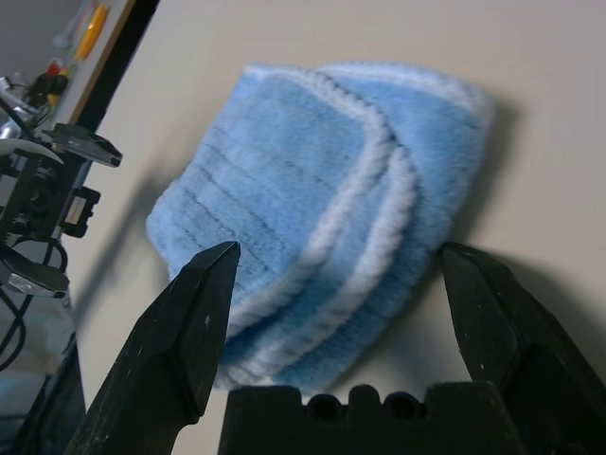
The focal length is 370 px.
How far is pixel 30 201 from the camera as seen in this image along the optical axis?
23.4 centimetres

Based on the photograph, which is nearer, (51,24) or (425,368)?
(425,368)

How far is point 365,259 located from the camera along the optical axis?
119 mm

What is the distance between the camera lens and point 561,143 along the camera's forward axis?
0.109 meters

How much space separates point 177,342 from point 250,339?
68 mm

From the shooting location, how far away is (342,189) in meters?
0.133

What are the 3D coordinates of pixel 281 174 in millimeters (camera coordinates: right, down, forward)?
(-6, -21, 154)

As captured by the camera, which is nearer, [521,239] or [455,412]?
[455,412]

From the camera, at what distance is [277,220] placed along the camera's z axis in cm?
14.7

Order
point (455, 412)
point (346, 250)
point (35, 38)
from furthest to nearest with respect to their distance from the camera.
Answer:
point (35, 38) > point (346, 250) > point (455, 412)

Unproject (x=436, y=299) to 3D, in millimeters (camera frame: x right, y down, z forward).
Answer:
(45, 24, 120)

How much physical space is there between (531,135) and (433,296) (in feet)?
0.194

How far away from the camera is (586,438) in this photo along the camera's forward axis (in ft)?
0.212

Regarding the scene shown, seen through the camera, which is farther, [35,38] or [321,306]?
[35,38]

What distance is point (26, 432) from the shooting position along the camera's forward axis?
196.8cm

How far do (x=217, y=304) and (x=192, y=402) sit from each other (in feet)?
0.085

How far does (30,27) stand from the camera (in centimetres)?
195.6

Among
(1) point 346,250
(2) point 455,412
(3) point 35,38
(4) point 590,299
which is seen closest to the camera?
(2) point 455,412

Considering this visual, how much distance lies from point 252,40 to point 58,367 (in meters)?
2.382

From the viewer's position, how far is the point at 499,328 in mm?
83

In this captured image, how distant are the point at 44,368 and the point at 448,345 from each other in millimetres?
2492

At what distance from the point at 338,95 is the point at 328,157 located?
2.8cm

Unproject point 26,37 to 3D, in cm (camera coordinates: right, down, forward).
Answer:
(-142.5, -98.8, 195.9)
